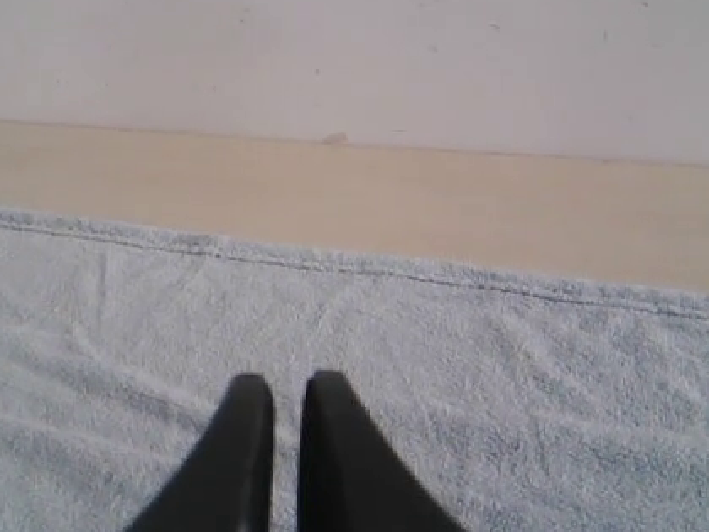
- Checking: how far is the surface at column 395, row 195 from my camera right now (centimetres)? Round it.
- 62 cm
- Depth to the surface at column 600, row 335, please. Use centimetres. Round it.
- 46 cm
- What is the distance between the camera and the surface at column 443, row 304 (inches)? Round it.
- 19 in
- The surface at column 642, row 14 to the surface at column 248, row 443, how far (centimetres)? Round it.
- 57 cm
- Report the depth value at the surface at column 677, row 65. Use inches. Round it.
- 24 in
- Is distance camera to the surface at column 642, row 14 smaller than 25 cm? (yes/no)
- no
